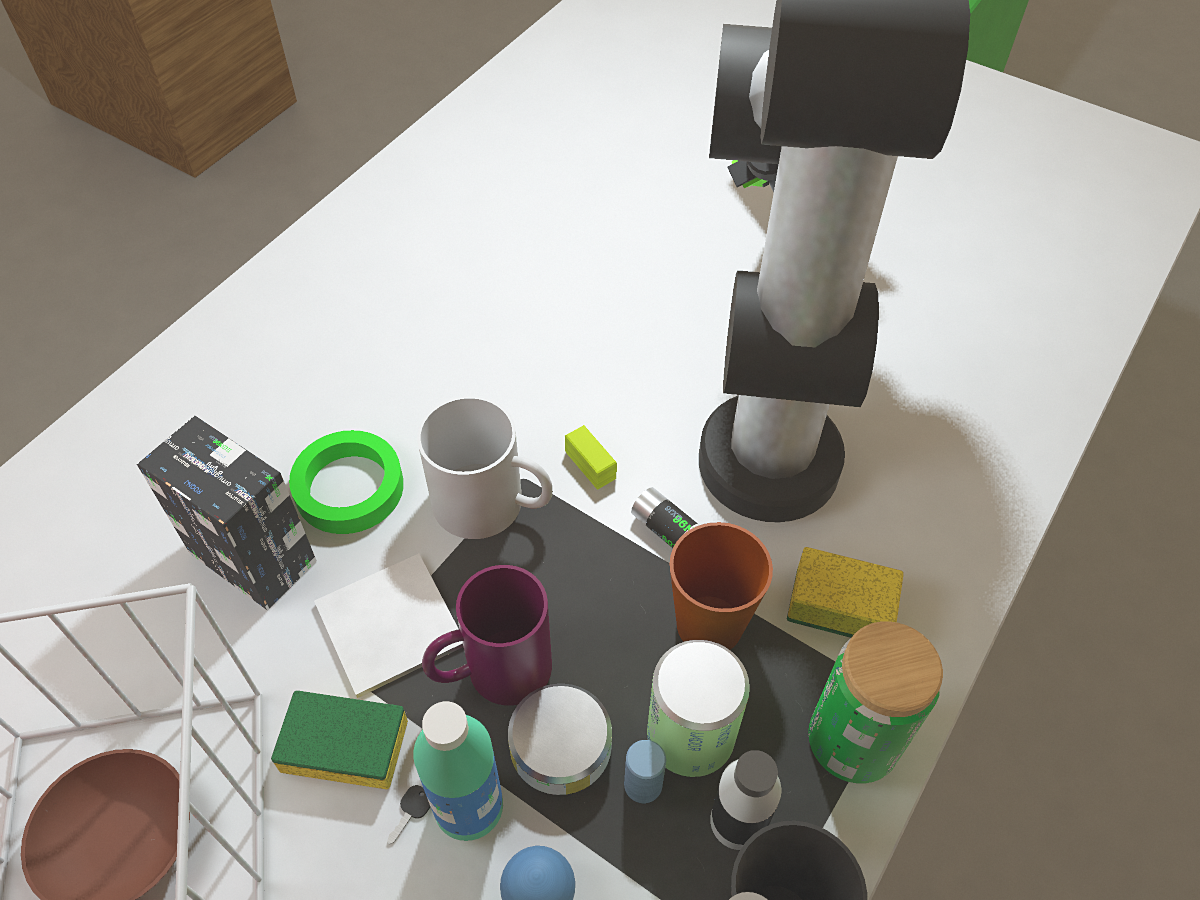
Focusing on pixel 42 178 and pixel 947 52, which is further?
pixel 42 178

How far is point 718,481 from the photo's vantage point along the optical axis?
102.1cm

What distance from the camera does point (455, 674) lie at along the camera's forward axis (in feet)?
2.963

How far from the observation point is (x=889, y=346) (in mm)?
1165

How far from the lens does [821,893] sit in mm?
795

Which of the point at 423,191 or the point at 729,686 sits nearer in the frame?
the point at 729,686

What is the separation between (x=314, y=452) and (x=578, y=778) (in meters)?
0.416

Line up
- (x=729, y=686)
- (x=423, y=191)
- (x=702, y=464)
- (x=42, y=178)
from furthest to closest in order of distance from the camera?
(x=42, y=178), (x=423, y=191), (x=702, y=464), (x=729, y=686)

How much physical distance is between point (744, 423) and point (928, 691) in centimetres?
31.0

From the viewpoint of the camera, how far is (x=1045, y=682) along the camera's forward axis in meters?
1.720

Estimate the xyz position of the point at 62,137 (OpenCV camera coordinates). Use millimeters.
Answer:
(-1254, -729, 2503)

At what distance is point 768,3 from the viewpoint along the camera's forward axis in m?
1.550

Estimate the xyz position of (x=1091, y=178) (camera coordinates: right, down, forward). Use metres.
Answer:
(0.609, -0.336, 1.329)

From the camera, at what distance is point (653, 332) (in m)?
1.174

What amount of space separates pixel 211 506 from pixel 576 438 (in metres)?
0.350

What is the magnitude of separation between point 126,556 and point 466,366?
0.382 m

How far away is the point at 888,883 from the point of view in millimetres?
1538

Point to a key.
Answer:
[411, 809]
